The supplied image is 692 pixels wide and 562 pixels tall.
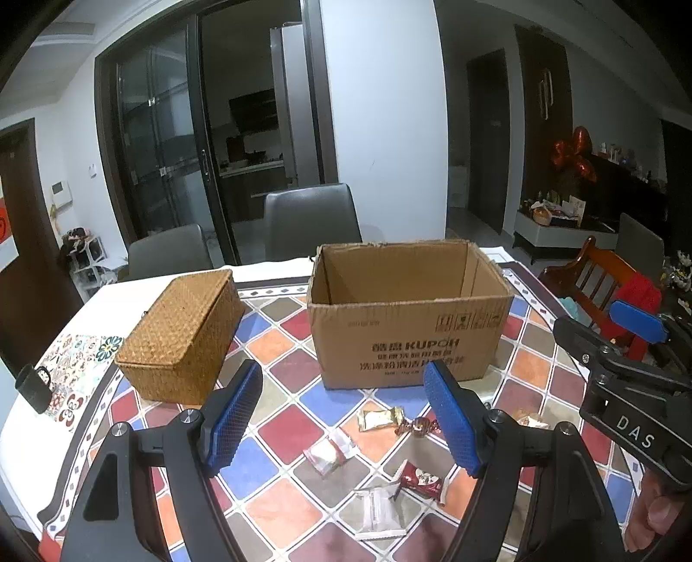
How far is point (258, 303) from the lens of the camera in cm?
55.2

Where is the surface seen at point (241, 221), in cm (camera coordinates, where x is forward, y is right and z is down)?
(335.8, -138.3, -99.3)

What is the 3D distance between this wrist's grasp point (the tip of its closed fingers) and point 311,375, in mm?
271

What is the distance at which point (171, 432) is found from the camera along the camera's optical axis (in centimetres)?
6.2

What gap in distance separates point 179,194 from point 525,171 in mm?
2815

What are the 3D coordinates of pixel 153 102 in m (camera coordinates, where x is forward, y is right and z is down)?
(1.003, -1.178, -1.194)

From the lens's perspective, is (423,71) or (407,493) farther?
(423,71)

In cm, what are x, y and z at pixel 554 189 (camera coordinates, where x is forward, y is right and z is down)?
(185.4, 209.5, -104.0)

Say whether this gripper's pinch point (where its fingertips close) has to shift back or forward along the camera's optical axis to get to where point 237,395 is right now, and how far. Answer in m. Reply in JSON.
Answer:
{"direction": "back", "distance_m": 0.043}

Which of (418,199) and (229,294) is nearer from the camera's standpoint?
(229,294)

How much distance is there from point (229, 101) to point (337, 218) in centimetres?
301.3

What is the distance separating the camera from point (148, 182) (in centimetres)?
131.6

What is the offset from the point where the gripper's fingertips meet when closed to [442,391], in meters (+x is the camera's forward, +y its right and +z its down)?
(-0.037, 0.039, 0.003)

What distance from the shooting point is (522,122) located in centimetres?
162.0

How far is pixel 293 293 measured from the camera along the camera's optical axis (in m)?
0.572

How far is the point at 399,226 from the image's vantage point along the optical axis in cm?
144.4

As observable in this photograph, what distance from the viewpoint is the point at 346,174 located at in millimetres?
1275

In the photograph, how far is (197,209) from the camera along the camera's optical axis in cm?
147.4

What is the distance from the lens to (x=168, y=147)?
1210 mm

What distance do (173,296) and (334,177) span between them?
1.080 meters

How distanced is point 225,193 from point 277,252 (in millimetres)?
2676

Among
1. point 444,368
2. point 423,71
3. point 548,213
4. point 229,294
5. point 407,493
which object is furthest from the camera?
point 548,213

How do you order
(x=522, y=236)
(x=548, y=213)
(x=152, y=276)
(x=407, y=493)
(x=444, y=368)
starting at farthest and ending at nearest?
(x=522, y=236)
(x=548, y=213)
(x=152, y=276)
(x=407, y=493)
(x=444, y=368)

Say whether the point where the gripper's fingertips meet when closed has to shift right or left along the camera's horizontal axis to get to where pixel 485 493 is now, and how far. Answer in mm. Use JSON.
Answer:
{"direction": "right", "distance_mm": 35}

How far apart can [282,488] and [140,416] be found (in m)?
0.275

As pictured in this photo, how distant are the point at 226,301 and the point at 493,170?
313.1 cm

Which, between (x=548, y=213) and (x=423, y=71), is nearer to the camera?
(x=423, y=71)
